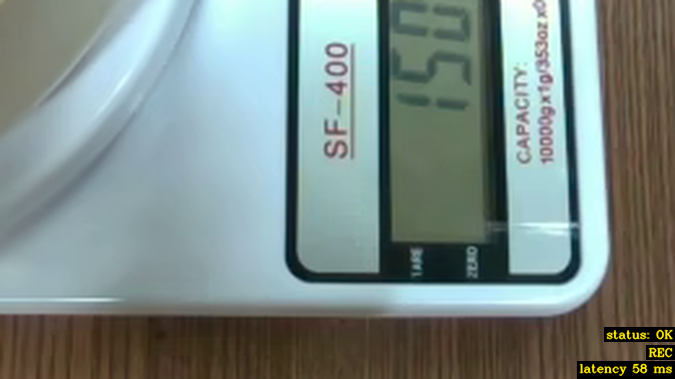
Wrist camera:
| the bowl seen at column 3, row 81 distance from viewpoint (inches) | 3.4 |
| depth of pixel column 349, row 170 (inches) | 6.2 |
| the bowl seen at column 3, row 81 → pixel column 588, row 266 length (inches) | 4.4 |
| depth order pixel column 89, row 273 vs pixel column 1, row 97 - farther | pixel column 89, row 273 |
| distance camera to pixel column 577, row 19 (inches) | 6.5 |
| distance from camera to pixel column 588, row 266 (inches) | 6.3 |
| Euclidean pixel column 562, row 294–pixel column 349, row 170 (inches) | 1.8 |
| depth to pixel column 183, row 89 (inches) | 6.1 |
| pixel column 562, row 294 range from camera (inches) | 6.2 |
